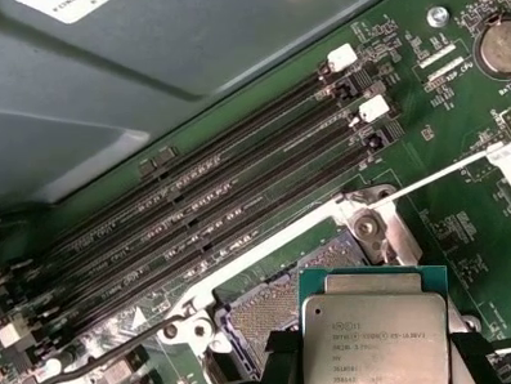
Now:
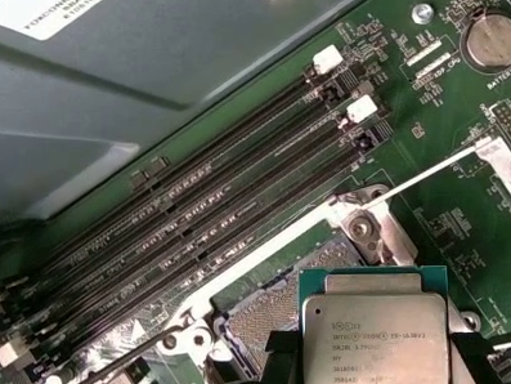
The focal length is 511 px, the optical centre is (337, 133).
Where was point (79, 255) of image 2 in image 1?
[84, 241]
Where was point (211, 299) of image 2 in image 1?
[213, 291]
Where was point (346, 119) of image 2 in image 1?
[358, 118]
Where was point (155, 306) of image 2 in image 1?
[157, 294]
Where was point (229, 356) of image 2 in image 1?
[229, 348]
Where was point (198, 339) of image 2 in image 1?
[199, 330]
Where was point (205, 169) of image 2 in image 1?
[213, 161]
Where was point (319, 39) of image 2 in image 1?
[334, 37]
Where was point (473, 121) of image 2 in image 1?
[482, 126]
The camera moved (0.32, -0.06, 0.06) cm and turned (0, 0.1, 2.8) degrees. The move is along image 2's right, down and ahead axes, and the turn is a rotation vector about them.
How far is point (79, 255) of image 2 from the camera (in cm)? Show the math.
Same point in image 1: (84, 241)
Lens distortion: small
With the camera's turn undone = (84, 241) rotated by (0, -0.1, -2.8) degrees = (88, 253)
Parallax in x = 88 - 79 = 9 px, too small to triangulate
Estimated depth: about 19.0 cm
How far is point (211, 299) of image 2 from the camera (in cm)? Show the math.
Same point in image 1: (213, 291)
Lens distortion: small
With the camera's turn undone = (213, 291) rotated by (0, -0.1, -2.8) degrees = (220, 297)
Parallax in x = 220 - 211 = 9 px, too small to triangulate
Estimated depth: about 18.7 cm
